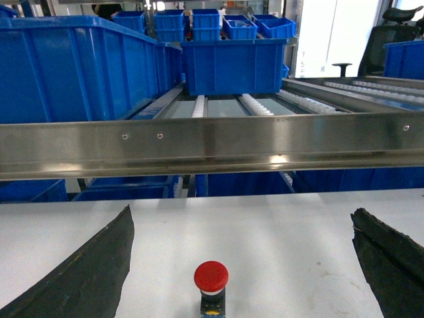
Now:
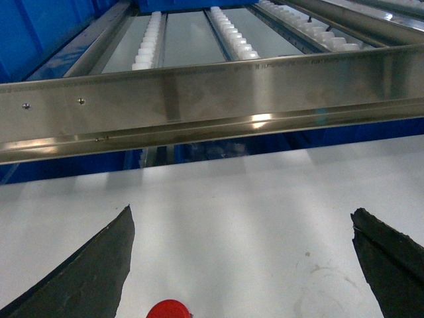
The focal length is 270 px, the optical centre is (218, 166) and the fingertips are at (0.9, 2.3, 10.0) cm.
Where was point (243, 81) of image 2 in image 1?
[268, 129]
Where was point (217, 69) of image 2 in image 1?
[246, 121]
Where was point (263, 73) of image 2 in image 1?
[282, 125]
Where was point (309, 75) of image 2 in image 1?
[321, 127]
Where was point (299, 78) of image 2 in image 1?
[313, 129]
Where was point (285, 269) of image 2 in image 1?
[300, 272]
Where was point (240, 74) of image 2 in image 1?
[265, 125]
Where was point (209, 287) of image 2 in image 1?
[237, 280]
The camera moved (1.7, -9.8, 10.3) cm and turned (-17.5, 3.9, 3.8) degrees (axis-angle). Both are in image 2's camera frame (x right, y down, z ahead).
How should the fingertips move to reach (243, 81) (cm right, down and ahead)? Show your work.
Match in image 1: (268, 129)
Lens distortion: small
Without the rotation = (268, 129) rotated by (17.5, -3.9, -3.8) degrees = (247, 36)
Parallax in y = 36 - 81 = -45 px
Pixels from centre = 36 - 166 = -130 px
Depth = (focal length * move down - pixels from centre * move ahead) / parallax = (270 * (-9.8) - (-130) * 10.3) / (-45) = (-2646 - (-1339)) / (-45) = -1307 / (-45) = 29.0 cm
Right of the camera = (x - centre x) * depth / focal length = (243 - 218) * 29.0 / 270 = 2.7 cm
Down from the camera = (y - centre y) * depth / focal length = (81 - 166) * 29.0 / 270 = -9.1 cm
Offset = (right, down, depth) - fingertips = (2.7, -9.1, 29.0) - (0.9, 2.3, 10.0) = (1.8, -11.4, 19.0) cm
Between the fingers? no
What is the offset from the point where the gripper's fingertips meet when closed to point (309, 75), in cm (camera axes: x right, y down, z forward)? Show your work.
Match in image 1: (321, 127)
Lens distortion: small
Without the rotation = (321, 127) rotated by (17.5, -3.9, -3.8) degrees = (304, 31)
Parallax in y = 31 - 75 = -44 px
Pixels from centre = 31 - 166 = -135 px
Depth = (focal length * move down - pixels from centre * move ahead) / parallax = (270 * (-9.8) - (-135) * 10.3) / (-44) = (-2646 - (-1390.5)) / (-44) = -1255.5 / (-44) = 28.5 cm
Right of the camera = (x - centre x) * depth / focal length = (309 - 218) * 28.5 / 270 = 9.6 cm
Down from the camera = (y - centre y) * depth / focal length = (75 - 166) * 28.5 / 270 = -9.6 cm
Offset = (right, down, depth) - fingertips = (9.6, -9.6, 28.5) - (0.9, 2.3, 10.0) = (8.7, -11.9, 18.5) cm
Between the fingers? no
